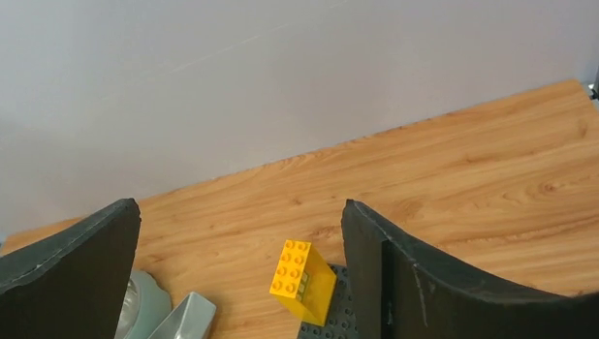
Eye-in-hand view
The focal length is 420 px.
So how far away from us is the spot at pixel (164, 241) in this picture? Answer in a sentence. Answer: The spot at pixel (164, 241) has a depth from the camera of 693 millimetres.
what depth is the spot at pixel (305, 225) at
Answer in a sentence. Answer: The distance from the camera to the spot at pixel (305, 225) is 610 millimetres.
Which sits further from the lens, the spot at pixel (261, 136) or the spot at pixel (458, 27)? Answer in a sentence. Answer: Of the spot at pixel (458, 27) and the spot at pixel (261, 136), the more remote from the camera is the spot at pixel (261, 136).
